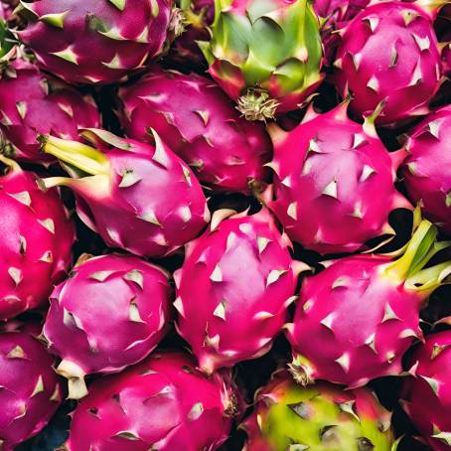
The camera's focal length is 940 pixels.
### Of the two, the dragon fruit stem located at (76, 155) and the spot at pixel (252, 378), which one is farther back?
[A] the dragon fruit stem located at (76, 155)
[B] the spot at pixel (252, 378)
[B] the spot at pixel (252, 378)

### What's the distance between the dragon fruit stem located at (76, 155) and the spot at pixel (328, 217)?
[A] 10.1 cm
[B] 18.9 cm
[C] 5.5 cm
[B] 18.9 cm

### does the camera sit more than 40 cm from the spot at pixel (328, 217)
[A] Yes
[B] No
[A] Yes

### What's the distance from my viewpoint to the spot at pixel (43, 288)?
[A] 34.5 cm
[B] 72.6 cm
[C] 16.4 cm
[B] 72.6 cm

